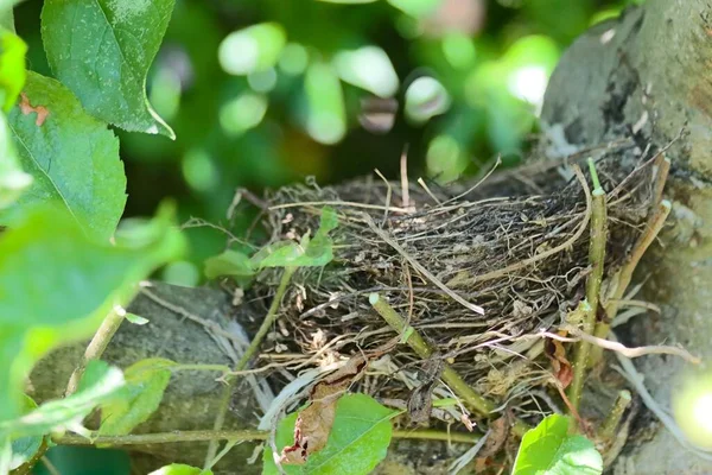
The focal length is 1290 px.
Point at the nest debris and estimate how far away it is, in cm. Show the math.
Position in the image: (459, 253)
Edges: (278, 321), (644, 221)
Apparent span = √((644 - 278)² + (321 - 221)²) = 379 px
Real span ≈ 13.2 cm
Distance from the camera = focal length · real span / apparent span = 1290 · 13.2 / 379 = 44.9 cm
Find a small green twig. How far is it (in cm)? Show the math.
Position in the image: (230, 436)
Edges: (56, 439), (480, 436)
Apparent span = √((480 - 56)² + (439 - 436)²) = 424 px
Real span ≈ 13.7 cm
Distance from the camera = focal length · real span / apparent span = 1290 · 13.7 / 424 = 41.7 cm
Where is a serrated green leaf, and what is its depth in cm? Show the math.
Position in the image: (137, 397)
Edges: (106, 435), (165, 359)
Apparent span = √((165 - 106)² + (435 - 359)²) = 96 px
Real span ≈ 3.1 cm
Distance from the camera = focal length · real span / apparent span = 1290 · 3.1 / 96 = 41.7 cm
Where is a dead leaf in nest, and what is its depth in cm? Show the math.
Position in the image: (320, 412)
Edges: (288, 463), (356, 355)
Apparent span = √((356 - 288)² + (463 - 355)²) = 128 px
Real span ≈ 4.0 cm
Distance from the camera = focal length · real span / apparent span = 1290 · 4.0 / 128 = 40.3 cm
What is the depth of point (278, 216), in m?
0.505
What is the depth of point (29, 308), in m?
0.290
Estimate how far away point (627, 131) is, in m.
0.489
